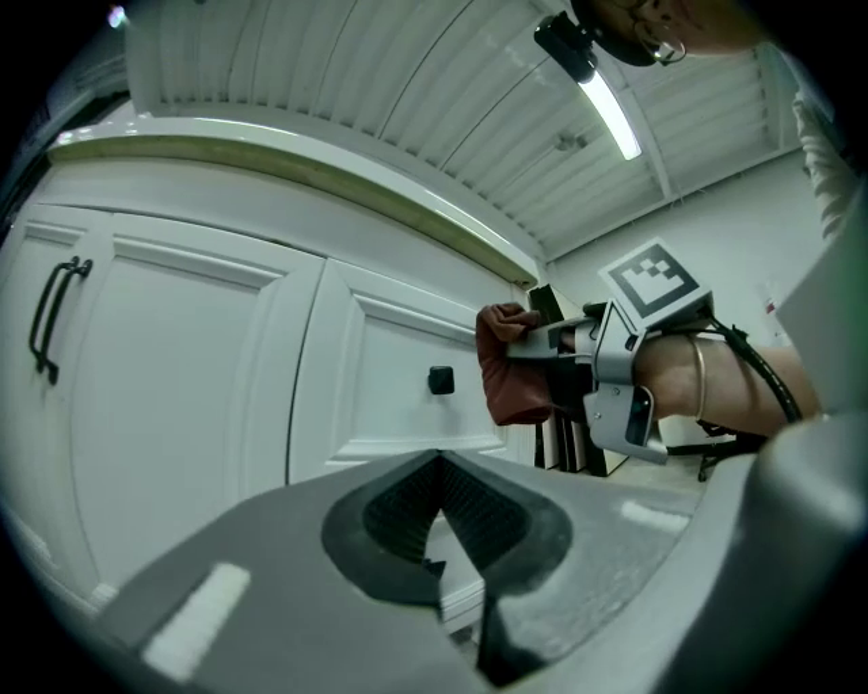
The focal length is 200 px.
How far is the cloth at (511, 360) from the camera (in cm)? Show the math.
True size ~ 12.9 cm
Opposite edges: (504, 304), (520, 423)
Apparent size = sqrt((520 - 504)**2 + (423 - 304)**2) = 120 px
Distance = focal length * true size / apparent size = 200 * 12.9 / 120 = 21.5 cm
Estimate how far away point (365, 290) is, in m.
0.204
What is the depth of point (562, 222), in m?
2.133
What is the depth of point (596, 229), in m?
2.007
